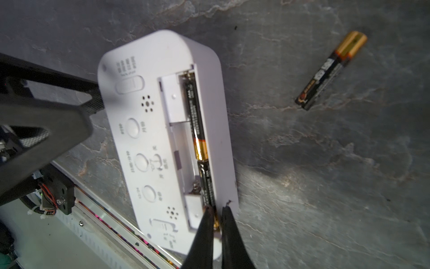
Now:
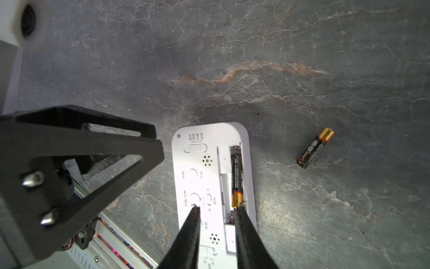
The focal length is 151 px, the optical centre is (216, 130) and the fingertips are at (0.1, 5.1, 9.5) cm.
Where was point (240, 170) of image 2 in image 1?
[198, 109]
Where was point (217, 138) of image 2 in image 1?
[157, 63]
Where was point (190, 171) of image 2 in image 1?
[129, 122]
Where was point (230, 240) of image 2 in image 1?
[193, 214]
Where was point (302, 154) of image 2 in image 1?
[305, 87]
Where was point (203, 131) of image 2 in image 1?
[134, 54]
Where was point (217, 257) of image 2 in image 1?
[178, 234]
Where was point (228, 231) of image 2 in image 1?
[191, 204]
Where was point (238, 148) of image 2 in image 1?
[191, 77]
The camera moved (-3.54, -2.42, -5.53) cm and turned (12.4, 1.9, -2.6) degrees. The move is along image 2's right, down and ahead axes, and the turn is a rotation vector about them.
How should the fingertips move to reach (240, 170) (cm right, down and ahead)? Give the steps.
In image 1: (198, 109)
Lens distortion: small
Corrected for the turn = (198, 109) rotated by (-12.4, -1.9, 2.6) degrees = (193, 141)
Parallax in x = 193 - 240 = -47 px
Pixels from centre = 193 - 216 = -23 px
Depth = (focal length × move right - pixels from centre × move ahead) / parallax = (151 × (-3.54) - (-23) × (-5.53)) / (-47) = (-534.54 - 127.19) / (-47) = -661.73 / (-47) = 14.1 cm
Right of the camera ≈ 2.3 cm
Down from the camera ≈ 3.5 cm
Offset = (right, down, depth) - fingertips = (2.3, 3.5, 14.1) - (0.1, 5.1, 9.5) = (2.2, -1.6, 4.6) cm
Would closing now pinch that exact spot? no
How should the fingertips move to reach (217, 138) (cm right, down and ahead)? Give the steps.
In image 1: (157, 63)
Lens distortion: small
Corrected for the turn = (157, 63) rotated by (-12.4, -1.9, 2.6) degrees = (158, 96)
Parallax in x = 158 - 217 = -59 px
Pixels from centre = 158 - 216 = -58 px
Depth = (focal length × move right - pixels from centre × move ahead) / parallax = (151 × (-3.54) - (-58) × (-5.53)) / (-59) = (-534.54 - 320.74) / (-59) = -855.28 / (-59) = 14.5 cm
Right of the camera = (x - centre x) × depth / focal length = (217 - 216) × 14.5 / 151 = 0.1 cm
Down from the camera = (y - centre y) × depth / focal length = (138 - 130) × 14.5 / 151 = 0.8 cm
Offset = (right, down, depth) - fingertips = (0.1, 0.8, 14.5) - (0.1, 5.1, 9.5) = (0.0, -4.3, 5.0) cm
Would closing now pinch that exact spot? no
